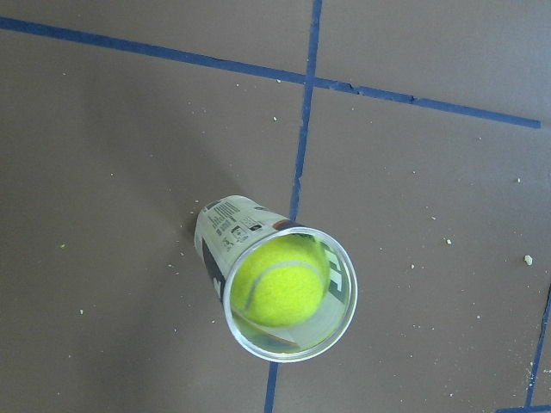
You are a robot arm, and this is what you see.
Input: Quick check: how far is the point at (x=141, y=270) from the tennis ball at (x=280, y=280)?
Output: Roughly 8.3 in
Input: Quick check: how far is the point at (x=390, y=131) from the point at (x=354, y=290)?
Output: Roughly 10.3 in
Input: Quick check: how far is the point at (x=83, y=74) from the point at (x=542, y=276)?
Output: Roughly 23.9 in
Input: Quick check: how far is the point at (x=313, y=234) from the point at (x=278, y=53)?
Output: Roughly 9.6 in
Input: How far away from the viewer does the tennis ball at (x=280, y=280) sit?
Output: Roughly 9.4 in
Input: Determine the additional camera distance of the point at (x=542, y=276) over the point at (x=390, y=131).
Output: Roughly 3.7 in
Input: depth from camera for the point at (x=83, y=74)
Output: Roughly 14.1 in
